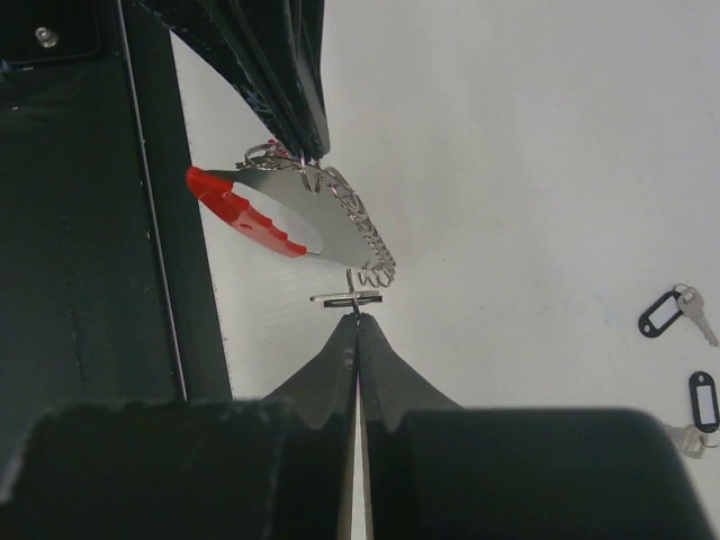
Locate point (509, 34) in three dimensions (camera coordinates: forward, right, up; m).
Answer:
(0.371, 0.126, 0.206)

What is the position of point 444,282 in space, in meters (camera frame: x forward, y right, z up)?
(0.343, 0.065, -0.005)

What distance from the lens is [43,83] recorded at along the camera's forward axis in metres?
0.322

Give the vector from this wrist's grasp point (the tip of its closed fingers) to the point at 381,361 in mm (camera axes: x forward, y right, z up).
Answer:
(-47, 6, -2)

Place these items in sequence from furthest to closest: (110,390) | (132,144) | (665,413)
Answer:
(665,413), (132,144), (110,390)

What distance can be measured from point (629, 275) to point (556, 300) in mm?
69

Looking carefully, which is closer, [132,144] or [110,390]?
[110,390]

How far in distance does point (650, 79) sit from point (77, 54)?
469mm

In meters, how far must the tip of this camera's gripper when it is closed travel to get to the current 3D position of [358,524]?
0.060

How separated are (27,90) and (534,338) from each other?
42.6 centimetres

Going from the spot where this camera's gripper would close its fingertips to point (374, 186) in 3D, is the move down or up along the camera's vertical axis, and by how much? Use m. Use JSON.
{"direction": "up", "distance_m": 0.088}

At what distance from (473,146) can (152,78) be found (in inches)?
10.16

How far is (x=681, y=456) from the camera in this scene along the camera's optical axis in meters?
0.348

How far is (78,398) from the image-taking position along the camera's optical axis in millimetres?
304

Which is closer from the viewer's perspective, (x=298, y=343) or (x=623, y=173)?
(x=298, y=343)

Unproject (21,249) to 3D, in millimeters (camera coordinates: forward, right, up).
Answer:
(310, -243, 19)

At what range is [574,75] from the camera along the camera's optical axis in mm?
373

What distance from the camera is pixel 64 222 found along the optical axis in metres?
0.315

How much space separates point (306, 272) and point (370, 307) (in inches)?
2.18

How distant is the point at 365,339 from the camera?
4.80 inches

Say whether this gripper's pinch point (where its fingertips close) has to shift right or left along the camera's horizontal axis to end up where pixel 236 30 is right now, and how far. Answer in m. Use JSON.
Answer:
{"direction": "left", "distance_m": 0.031}

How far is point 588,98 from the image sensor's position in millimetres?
372

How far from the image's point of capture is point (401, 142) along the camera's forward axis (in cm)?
35.1

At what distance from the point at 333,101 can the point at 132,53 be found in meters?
0.160

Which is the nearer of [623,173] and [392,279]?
[392,279]

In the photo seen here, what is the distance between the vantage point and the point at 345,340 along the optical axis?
0.120m

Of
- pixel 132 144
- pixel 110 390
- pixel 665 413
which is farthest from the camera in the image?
pixel 665 413
